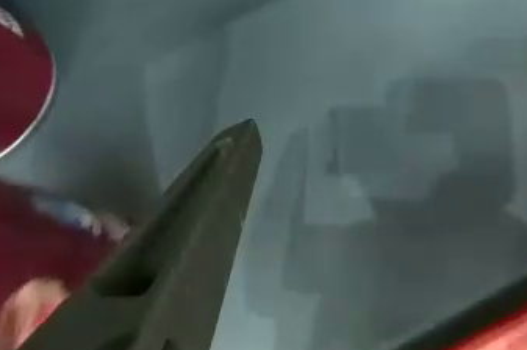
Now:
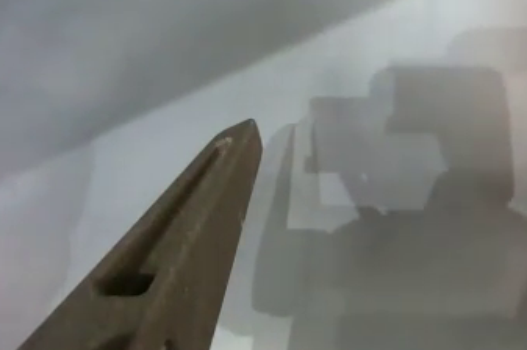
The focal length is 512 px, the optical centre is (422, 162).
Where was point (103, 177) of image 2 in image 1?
[234, 61]
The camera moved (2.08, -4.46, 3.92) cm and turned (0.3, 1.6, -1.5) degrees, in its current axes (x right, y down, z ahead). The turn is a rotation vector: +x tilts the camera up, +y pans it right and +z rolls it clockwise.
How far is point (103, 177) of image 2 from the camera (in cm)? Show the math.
In image 1: (234, 61)
Lens distortion: small
Corrected for the turn = (234, 61) rotated by (-0.3, -1.6, 1.5) degrees = (221, 58)
Parallax in y = 58 − 177 = -119 px
Pixels from centre = 58 − 162 = -104 px
Depth = (focal length × move down − pixels from centre × move ahead) ÷ parallax = (512 × (-4.46) − (-104) × 3.92) ÷ (-119) = (-2283.52 − (-407.68)) ÷ (-119) = -1875.84 ÷ (-119) = 15.8 cm
